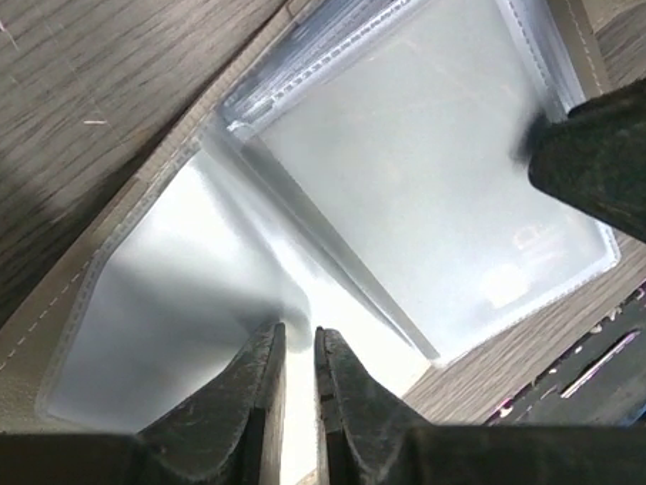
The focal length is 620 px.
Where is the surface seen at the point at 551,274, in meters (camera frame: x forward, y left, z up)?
(0.166, -0.061, -0.009)

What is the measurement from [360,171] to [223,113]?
3.1cm

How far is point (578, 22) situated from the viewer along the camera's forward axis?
152 mm

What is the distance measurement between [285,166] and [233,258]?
2.3 cm

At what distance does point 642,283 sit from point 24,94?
0.207m

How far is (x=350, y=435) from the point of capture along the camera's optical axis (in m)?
0.079

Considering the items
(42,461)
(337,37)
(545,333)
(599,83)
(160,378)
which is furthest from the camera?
(545,333)

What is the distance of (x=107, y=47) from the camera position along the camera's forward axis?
11.1 cm

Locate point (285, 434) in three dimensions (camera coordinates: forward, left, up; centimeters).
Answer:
(16.7, 1.0, -5.3)

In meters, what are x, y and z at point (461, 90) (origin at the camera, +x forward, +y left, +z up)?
(0.133, -0.029, 0.032)

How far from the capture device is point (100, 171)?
11.9 cm

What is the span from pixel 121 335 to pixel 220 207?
3.5 centimetres

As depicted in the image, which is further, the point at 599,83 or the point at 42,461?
the point at 599,83

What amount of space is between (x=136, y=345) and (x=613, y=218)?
0.102 meters

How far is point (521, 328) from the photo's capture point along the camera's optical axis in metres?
0.201

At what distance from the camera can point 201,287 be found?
0.133 meters

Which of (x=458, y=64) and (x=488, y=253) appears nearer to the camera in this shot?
(x=458, y=64)

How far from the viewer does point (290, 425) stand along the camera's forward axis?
0.545ft

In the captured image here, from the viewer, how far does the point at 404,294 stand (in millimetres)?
153

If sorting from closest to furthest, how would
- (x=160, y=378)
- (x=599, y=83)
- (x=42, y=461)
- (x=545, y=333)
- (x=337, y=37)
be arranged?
(x=42, y=461), (x=337, y=37), (x=160, y=378), (x=599, y=83), (x=545, y=333)

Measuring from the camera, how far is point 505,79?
0.137 meters

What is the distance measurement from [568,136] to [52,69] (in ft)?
0.317

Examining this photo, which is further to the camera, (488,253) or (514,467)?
(488,253)
